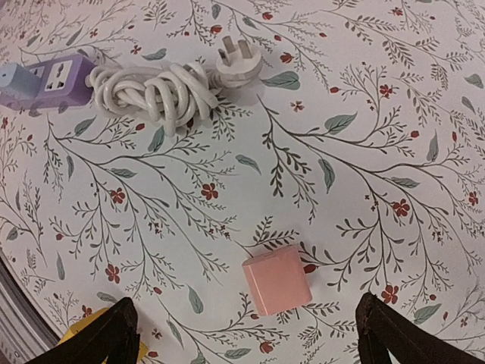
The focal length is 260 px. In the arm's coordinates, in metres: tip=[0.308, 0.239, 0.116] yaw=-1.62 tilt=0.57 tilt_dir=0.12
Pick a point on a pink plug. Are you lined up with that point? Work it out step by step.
Pink plug: pixel (275, 273)
Going straight down, the gripper lands at: (258, 270)
Gap right in the picture ≈ 0.011 m
Gap up in the picture ≈ -0.001 m
Picture right, in the arm's axes = (cos(yaw), sin(yaw)) = (cos(-1.62), sin(-1.62)) = (-0.049, -0.999)
Picture up, in the arm's axes = (-sin(yaw), cos(yaw)) = (0.999, -0.049)
Move = gap right * picture right + gap up * picture up = 0.011 * (-0.049, -0.999) + (-0.001) * (0.999, -0.049) = (-0.002, -0.011) m
New position = tip + move = (0.308, 0.239) + (-0.002, -0.011) = (0.306, 0.228) m
Length of the move = sqrt((-0.002)^2 + (-0.011)^2) = 0.011 m
Lined up (within 0.02 m)? 0.011 < 0.02, so yes
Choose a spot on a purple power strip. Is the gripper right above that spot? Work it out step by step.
Purple power strip: pixel (63, 89)
Going straight down, the gripper lands at: (258, 270)
Gap right in the picture ≈ -0.189 m
Gap up in the picture ≈ 0.163 m
Picture right, in the arm's axes = (cos(yaw), sin(yaw)) = (cos(-1.62), sin(-1.62)) = (-0.049, -0.999)
Picture up, in the arm's axes = (-sin(yaw), cos(yaw)) = (0.999, -0.049)
Move = gap right * picture right + gap up * picture up = -0.189 * (-0.049, -0.999) + 0.163 * (0.999, -0.049) = (0.172, 0.181) m
New position = tip + move = (0.308, 0.239) + (0.172, 0.181) = (0.480, 0.420) m
Length of the move = sqrt(0.172^2 + 0.181^2) = 0.250 m
Lined up (within 0.02 m)? 0.250 >= 0.02, so no
